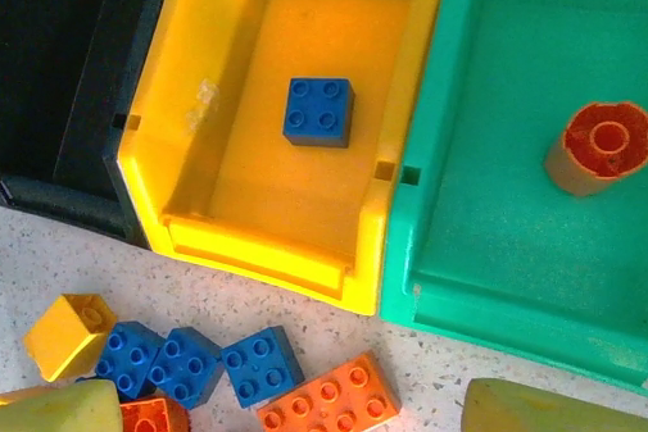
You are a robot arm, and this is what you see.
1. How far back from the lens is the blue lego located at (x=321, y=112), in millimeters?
258 mm
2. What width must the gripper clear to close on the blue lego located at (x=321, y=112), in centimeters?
3.3 cm
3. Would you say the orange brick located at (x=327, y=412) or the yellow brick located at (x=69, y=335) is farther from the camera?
the yellow brick
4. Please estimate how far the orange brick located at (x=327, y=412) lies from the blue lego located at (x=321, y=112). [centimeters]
14.9 cm
